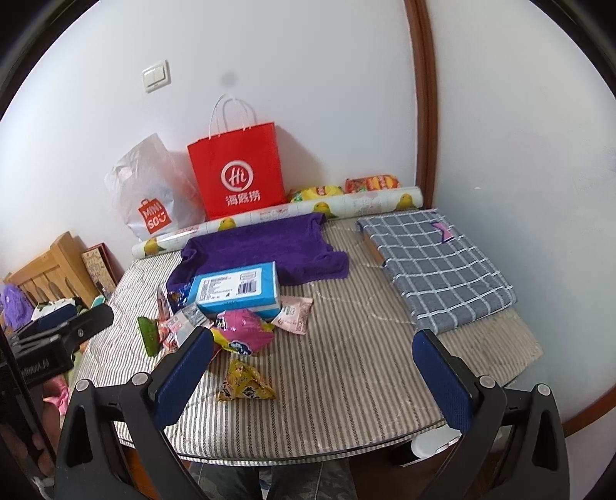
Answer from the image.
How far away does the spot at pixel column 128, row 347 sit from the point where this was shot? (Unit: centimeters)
I'd estimate 33.7 cm.

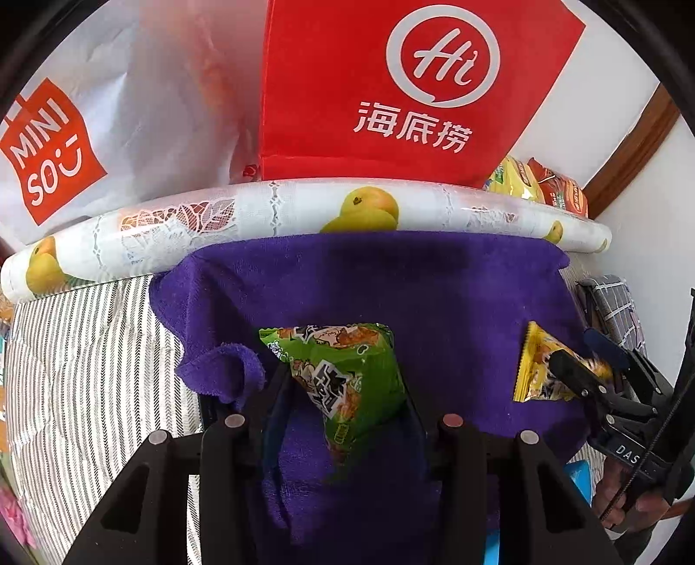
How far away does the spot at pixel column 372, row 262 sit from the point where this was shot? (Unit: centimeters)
I'd estimate 18.1 cm.

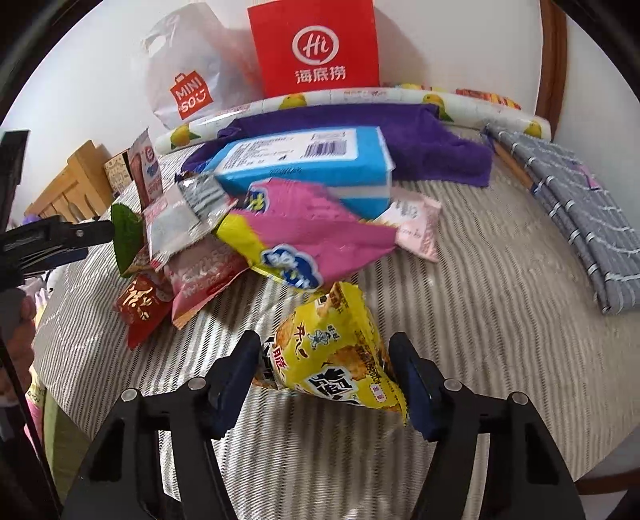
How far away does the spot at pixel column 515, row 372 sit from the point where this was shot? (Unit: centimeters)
I'd estimate 10.7 cm.

